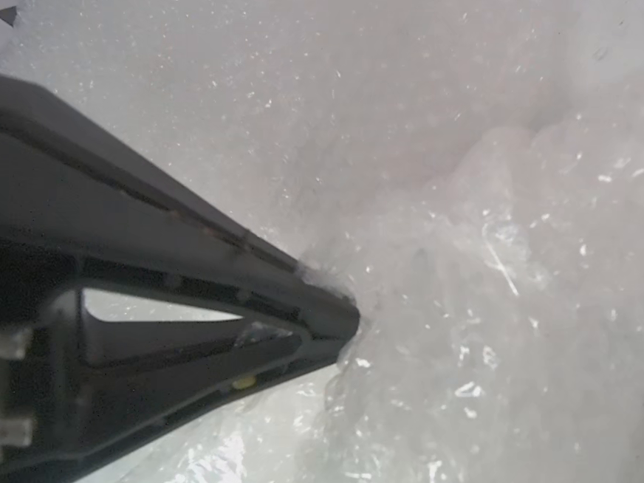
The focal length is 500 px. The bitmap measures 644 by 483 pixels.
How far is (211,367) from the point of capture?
0.395 feet

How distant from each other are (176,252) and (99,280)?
14mm

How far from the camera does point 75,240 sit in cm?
8.4

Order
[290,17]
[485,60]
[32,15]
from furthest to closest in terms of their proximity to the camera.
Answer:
1. [32,15]
2. [290,17]
3. [485,60]

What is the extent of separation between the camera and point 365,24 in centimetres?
23.2

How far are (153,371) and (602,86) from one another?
0.165 meters

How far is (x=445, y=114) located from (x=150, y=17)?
0.741 ft

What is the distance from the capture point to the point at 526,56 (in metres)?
0.187

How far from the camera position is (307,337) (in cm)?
12.5

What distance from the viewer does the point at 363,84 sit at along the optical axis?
8.68 inches

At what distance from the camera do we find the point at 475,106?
19.0 cm

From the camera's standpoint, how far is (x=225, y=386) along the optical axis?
0.124m

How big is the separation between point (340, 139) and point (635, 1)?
0.118 m

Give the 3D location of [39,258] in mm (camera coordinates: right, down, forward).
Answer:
(-45, 3, 87)

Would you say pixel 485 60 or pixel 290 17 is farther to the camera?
pixel 290 17

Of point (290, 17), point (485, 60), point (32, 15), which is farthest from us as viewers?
point (32, 15)

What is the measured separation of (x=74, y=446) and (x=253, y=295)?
0.046 meters

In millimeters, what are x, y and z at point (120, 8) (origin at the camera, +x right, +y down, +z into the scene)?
(-130, -142, 369)

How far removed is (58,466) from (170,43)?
259 millimetres

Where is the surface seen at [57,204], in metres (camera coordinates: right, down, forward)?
(-0.041, -0.005, 0.085)

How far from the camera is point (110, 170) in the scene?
97 mm
